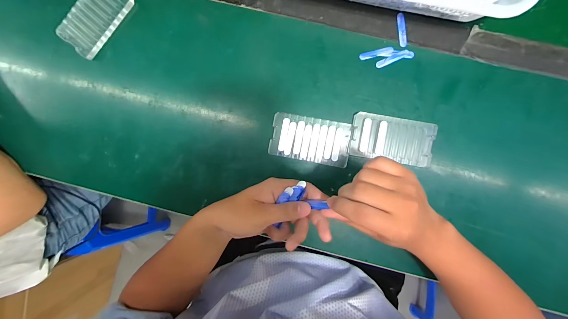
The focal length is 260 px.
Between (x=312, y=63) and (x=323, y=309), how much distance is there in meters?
0.359

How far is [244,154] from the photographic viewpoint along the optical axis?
0.422m

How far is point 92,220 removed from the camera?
726 millimetres

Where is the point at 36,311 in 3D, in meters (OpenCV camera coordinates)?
(-0.774, 0.476, 0.806)

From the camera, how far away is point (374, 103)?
1.316 ft

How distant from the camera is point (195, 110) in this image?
1.376 ft

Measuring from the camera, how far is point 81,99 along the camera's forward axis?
43.0 centimetres

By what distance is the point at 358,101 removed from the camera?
0.401m

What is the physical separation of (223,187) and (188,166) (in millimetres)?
68

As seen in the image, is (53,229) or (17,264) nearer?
(17,264)

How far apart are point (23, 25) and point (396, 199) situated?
25.62 inches

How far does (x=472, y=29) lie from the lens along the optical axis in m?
0.389

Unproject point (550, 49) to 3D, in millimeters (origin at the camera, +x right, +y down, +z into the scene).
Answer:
(392, -162, 379)

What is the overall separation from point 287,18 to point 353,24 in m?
0.102

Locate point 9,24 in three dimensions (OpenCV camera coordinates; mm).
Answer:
(-475, -235, 447)

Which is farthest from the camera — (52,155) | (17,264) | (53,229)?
(53,229)

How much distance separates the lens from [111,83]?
434mm

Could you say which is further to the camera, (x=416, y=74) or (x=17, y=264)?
(x=17, y=264)

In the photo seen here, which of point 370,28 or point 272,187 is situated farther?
point 370,28

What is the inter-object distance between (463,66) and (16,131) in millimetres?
745

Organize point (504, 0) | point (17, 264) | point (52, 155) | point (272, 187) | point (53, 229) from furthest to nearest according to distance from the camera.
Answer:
point (53, 229)
point (17, 264)
point (52, 155)
point (504, 0)
point (272, 187)

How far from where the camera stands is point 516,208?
402mm

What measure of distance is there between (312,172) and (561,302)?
17.38 inches
